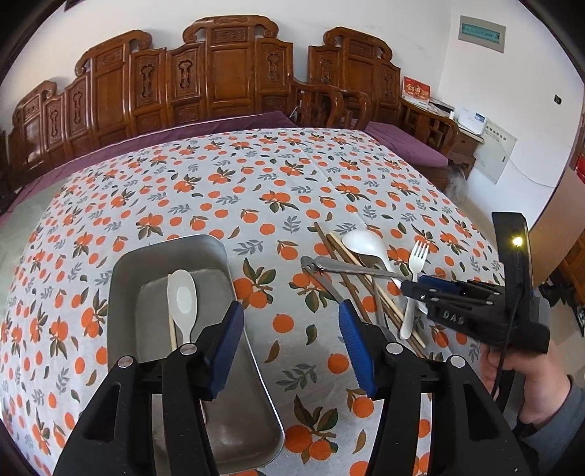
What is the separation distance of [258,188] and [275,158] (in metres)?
0.125

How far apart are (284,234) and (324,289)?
9.7 cm

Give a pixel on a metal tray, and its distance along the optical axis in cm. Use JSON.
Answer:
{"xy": [168, 244], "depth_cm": 20.6}

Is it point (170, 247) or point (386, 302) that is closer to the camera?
point (170, 247)

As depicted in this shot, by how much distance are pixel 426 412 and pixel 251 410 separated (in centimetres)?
17.3

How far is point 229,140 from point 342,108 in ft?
1.410

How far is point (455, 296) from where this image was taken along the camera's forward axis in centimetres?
16.1

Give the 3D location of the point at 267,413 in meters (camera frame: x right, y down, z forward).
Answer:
(-0.021, 0.142, 0.155)

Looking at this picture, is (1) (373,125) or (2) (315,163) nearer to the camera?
(2) (315,163)

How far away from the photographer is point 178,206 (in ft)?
1.068

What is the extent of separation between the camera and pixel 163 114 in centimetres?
90.3

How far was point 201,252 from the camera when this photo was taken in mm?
225

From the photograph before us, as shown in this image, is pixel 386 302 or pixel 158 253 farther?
pixel 386 302

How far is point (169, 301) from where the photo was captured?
0.656 ft

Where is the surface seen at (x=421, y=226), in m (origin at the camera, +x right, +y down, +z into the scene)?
(0.228, -0.039, 0.349)

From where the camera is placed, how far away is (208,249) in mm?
223

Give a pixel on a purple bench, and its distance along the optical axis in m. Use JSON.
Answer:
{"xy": [402, 147], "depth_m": 0.895}

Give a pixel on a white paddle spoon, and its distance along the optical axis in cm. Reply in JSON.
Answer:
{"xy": [182, 297], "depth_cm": 20.4}

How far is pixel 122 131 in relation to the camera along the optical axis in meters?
0.851

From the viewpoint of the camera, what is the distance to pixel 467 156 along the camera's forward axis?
118.5 cm
